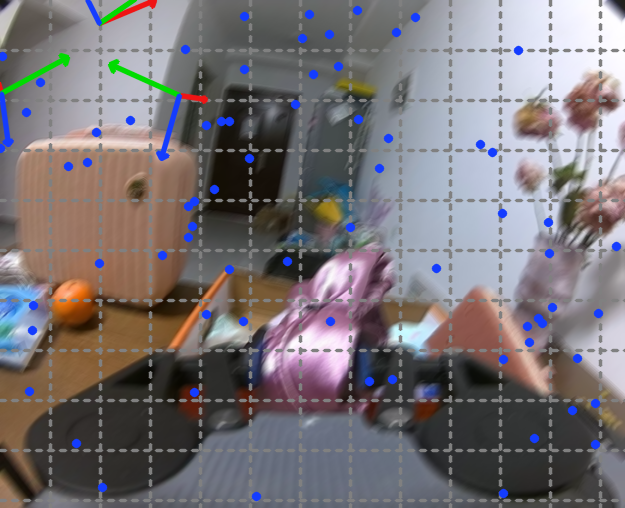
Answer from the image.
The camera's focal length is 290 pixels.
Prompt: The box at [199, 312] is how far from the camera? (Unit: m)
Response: Around 0.288 meters

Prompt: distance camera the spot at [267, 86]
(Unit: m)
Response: Around 3.990 meters

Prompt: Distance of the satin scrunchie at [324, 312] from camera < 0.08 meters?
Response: No

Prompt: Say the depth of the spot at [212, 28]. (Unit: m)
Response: Around 2.522 meters

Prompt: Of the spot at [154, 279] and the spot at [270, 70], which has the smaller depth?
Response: The spot at [154, 279]

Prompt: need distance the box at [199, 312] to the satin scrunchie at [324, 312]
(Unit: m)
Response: Around 0.202 meters

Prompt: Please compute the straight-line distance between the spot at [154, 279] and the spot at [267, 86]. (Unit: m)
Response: Around 4.601 meters

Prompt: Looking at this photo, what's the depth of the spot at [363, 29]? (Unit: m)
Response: Around 2.274 meters

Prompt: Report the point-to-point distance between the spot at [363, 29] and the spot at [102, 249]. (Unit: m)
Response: Around 3.173 meters

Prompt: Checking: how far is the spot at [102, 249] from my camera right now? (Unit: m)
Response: Around 0.326 meters

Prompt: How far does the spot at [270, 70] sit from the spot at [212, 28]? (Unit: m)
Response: Around 1.485 meters

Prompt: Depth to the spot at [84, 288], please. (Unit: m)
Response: Around 0.299 meters

